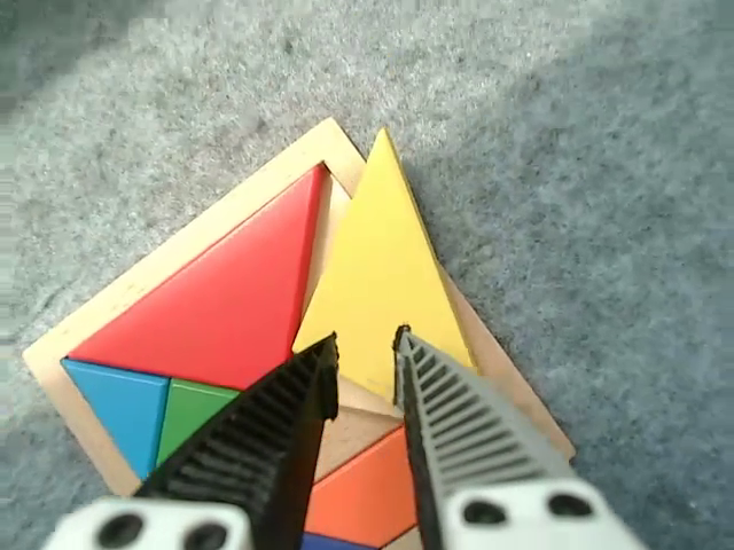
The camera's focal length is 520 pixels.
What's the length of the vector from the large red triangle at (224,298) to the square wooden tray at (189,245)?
1.9 cm
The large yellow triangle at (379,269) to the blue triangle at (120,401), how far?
8.9 cm
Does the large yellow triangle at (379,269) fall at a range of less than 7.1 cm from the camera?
No
